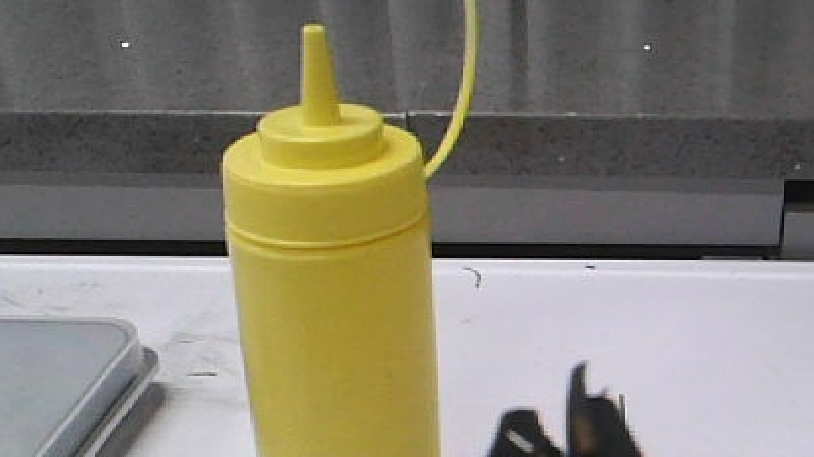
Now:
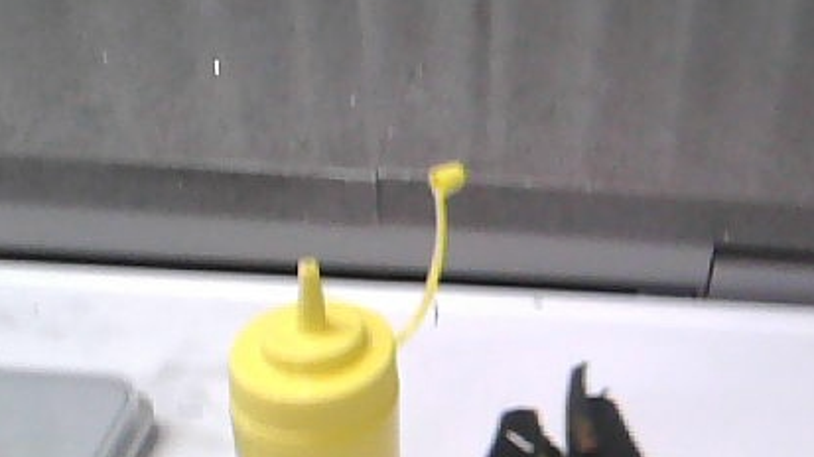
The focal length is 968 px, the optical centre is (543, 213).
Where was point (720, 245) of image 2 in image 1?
[791, 184]
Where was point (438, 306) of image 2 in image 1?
[478, 269]
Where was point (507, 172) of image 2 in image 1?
[549, 110]
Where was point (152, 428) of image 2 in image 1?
[158, 384]
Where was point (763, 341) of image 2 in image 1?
out of view
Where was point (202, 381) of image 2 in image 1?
[217, 340]
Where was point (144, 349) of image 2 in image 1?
[156, 315]
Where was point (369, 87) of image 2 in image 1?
[398, 57]
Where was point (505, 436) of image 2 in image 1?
on the gripper
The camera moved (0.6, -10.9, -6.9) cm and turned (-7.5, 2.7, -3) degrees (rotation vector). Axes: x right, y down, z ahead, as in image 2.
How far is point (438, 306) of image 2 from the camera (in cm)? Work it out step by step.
Same point in image 1: (478, 269)
Lens distortion: small
With the camera's turn undone = (478, 269) rotated by (7.5, -2.7, 3) degrees = (432, 137)
Disparity in y = 137 - 306 = -169 px
Pixels from centre = 137 - 213 = -76 px
Depth = (focal length * move down - pixels from centre * move ahead) / disparity = (968 * (-10.9) - (-76) * (-6.9)) / (-169) = (-10551.2 - 524.4) / (-169) = -11075.6 / (-169) = 65.5 cm
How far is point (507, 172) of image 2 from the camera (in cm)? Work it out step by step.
Same point in image 1: (549, 110)
Lens distortion: small
With the camera's turn undone = (549, 110) rotated by (7.5, -2.7, 3) degrees = (512, -22)
Disparity in y = -22 - 172 = -194 px
Pixels from centre = -22 - 213 = -235 px
Depth = (focal length * move down - pixels from centre * move ahead) / disparity = (968 * (-10.9) - (-235) * (-6.9)) / (-194) = (-10551.2 - 1621.5) / (-194) = -12172.7 / (-194) = 62.7 cm
